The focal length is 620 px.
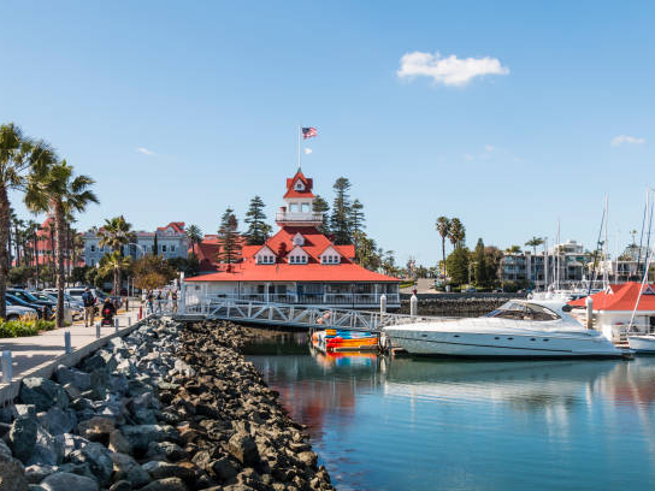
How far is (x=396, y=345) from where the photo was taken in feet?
111

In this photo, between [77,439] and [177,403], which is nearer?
[77,439]

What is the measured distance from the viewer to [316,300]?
159ft

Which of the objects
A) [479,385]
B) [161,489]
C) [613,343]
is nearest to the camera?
[161,489]

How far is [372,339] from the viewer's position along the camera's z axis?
36.9m

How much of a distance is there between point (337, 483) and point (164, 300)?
3005 cm

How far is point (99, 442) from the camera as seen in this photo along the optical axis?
30.3 ft

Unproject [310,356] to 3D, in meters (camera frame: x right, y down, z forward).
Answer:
(-0.99, 6.30, 35.15)

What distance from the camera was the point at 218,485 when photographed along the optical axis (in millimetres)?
8780

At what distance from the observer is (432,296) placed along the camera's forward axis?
7620 centimetres

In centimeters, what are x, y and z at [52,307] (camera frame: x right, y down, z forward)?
(-1482, 334, 3338)

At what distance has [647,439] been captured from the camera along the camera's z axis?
17302 millimetres

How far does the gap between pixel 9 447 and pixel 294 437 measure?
25.1 feet

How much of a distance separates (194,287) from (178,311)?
34.8ft

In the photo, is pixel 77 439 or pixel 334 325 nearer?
pixel 77 439

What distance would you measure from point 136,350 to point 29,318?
27.6ft

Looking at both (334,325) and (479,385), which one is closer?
(479,385)

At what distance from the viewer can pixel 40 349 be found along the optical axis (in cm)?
1507

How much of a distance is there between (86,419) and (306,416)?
10553 millimetres

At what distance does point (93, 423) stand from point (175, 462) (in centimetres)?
144

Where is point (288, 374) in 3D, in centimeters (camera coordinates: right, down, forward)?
(-178, 589, 2827)

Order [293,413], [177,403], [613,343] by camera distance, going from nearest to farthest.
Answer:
1. [177,403]
2. [293,413]
3. [613,343]

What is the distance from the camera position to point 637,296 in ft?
125
